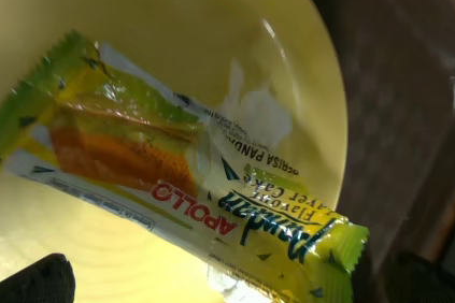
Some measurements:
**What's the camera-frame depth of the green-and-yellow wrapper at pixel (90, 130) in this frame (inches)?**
Its depth is about 4.4 in.

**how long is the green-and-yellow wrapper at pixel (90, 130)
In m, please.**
It comes to about 0.130 m.

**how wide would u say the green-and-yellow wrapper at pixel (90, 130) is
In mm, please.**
Around 46 mm across.

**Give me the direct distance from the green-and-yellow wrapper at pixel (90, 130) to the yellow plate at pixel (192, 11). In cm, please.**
Looks like 5.5 cm.

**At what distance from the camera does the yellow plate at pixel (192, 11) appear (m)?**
Close to 0.124 m.

